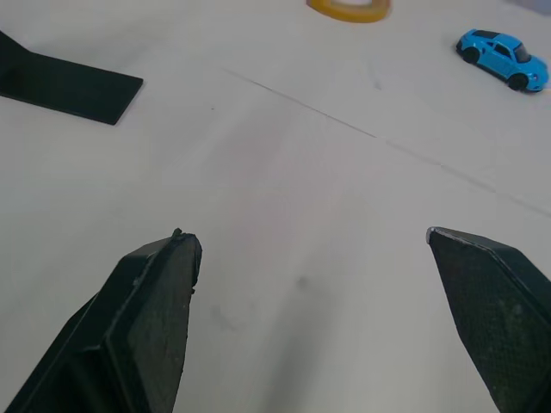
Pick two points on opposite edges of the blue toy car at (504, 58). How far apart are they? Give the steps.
Actual size ≈ 4.0 cm
Edge pixels: (496, 73), (516, 39)
Size in the image = √((516 − 496)² + (73 − 39)²) = 39 px
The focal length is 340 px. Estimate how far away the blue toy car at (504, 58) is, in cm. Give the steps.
Distance = focal length × actual size / size in the image = 340 × 4.0 / 39 = 34.9 cm
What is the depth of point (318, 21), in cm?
34.8
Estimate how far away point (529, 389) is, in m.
0.061
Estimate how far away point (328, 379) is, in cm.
16.4
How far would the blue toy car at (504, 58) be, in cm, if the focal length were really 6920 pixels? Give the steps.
Distance = focal length × actual size / size in the image = 6920 × 4.0 / 39 = 709.7 cm
